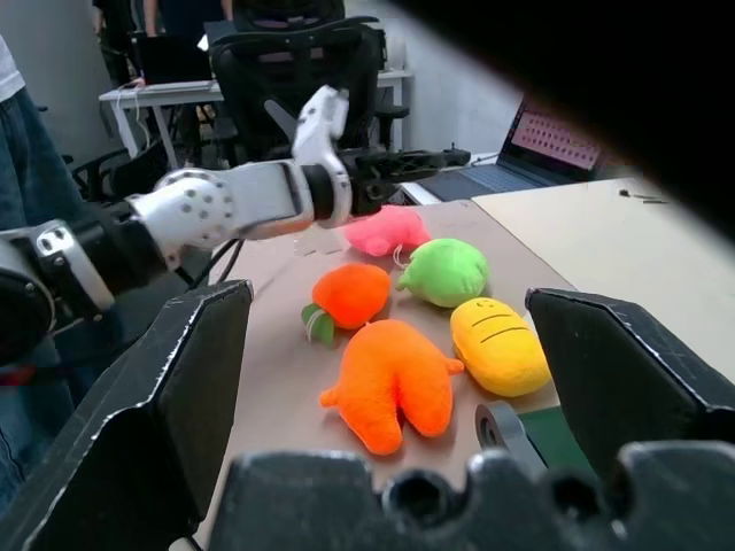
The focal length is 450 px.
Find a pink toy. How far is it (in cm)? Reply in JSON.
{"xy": [396, 226], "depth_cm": 54.0}
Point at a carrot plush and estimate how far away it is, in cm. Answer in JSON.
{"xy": [350, 293], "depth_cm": 42.2}
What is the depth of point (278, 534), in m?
0.040
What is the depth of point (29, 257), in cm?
25.7
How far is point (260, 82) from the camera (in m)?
1.164
